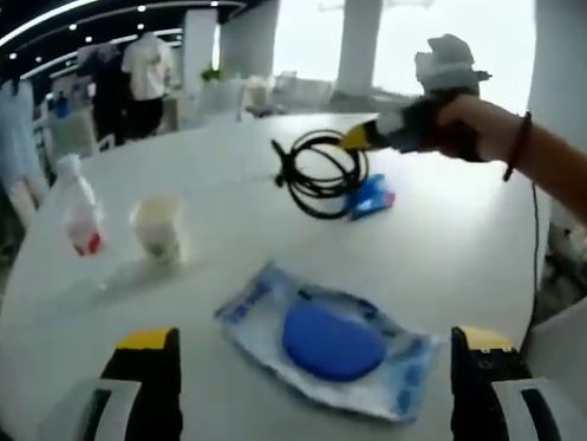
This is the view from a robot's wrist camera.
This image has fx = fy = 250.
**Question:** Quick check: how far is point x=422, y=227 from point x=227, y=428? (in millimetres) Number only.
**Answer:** 418

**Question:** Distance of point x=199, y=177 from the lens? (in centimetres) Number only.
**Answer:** 53.4

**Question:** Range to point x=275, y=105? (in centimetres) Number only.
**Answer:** 261.4

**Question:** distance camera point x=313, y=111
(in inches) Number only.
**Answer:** 100.9

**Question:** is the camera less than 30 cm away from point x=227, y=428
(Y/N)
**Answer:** Y.

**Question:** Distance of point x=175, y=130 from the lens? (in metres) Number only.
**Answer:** 2.507

